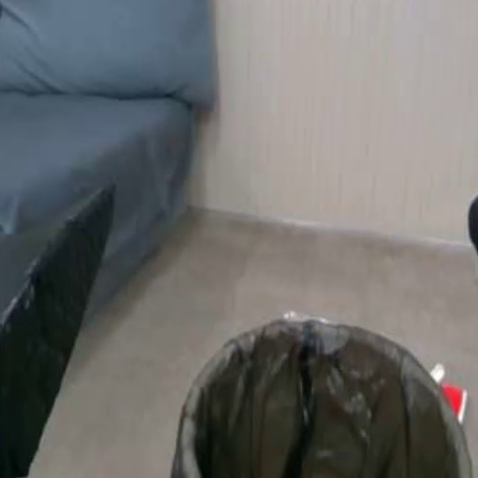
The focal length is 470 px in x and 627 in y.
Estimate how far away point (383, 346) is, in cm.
49.0
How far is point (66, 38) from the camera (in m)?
1.294
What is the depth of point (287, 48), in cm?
134.0
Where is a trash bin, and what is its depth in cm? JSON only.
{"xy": [247, 441], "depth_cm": 51.2}
